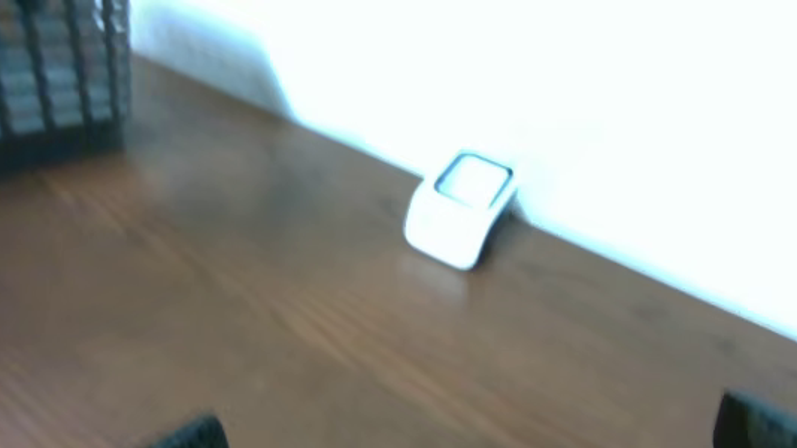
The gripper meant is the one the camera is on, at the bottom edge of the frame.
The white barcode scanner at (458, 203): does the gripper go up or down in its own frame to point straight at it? Down
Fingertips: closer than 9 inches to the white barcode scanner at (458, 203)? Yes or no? No
